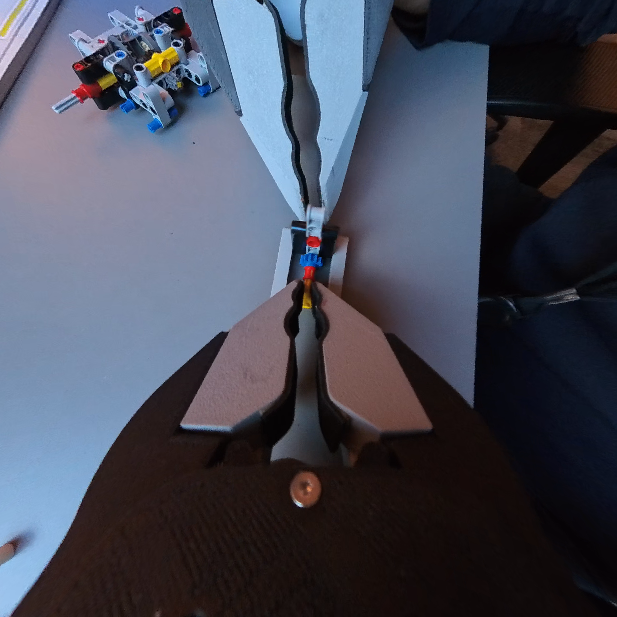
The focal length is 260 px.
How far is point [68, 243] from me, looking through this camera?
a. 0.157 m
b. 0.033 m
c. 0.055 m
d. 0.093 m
a. 0.157 m

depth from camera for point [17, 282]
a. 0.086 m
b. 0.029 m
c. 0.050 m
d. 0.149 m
d. 0.149 m

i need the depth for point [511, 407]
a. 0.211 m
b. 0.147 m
a. 0.211 m

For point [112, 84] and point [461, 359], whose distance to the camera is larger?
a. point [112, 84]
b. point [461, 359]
a. point [112, 84]

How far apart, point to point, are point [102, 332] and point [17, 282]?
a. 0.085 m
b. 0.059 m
b. 0.059 m

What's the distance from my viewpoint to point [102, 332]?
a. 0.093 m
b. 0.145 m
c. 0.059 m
b. 0.145 m

